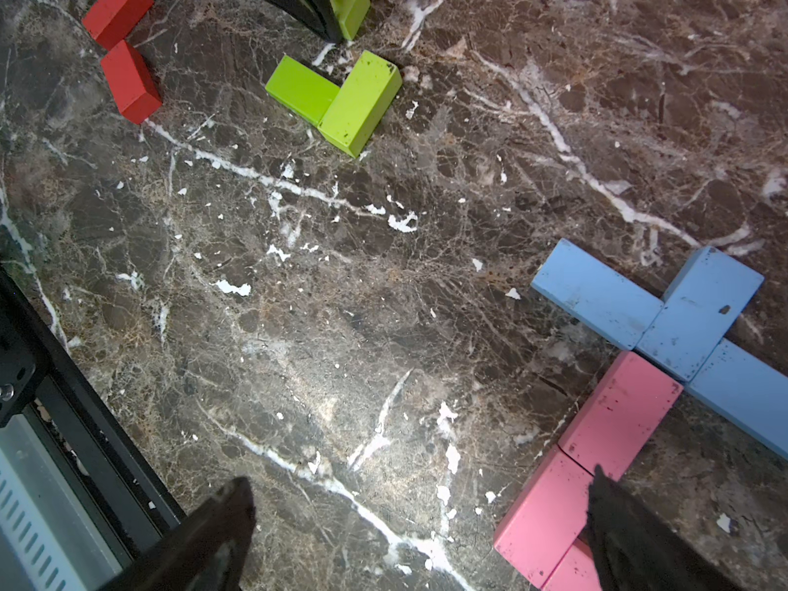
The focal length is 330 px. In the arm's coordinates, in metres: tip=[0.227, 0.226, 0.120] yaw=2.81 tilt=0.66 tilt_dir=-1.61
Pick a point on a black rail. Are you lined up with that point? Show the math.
Black rail: pixel (52, 357)
Spot straight below the gripper: (459, 425)
Error right in the picture ≈ -0.348 m
Error up in the picture ≈ 0.037 m
Picture right, in the arm's axes = (cos(yaw), sin(yaw)) = (cos(2.81), sin(2.81)) = (-0.946, 0.326)
Picture up, in the arm's axes = (-sin(yaw), cos(yaw)) = (-0.326, -0.946)
Move = error right × picture right + error up × picture up = -0.348 × (-0.946, 0.326) + 0.037 × (-0.326, -0.946) = (0.317, -0.148) m
Target = tip + move = (0.227, 0.226) + (0.317, -0.148) = (0.544, 0.078) m
Distance to move = √(0.317² + (-0.148)²) = 0.350 m
Lined up (within 0.02 m)? 0.350 ≥ 0.02, so no
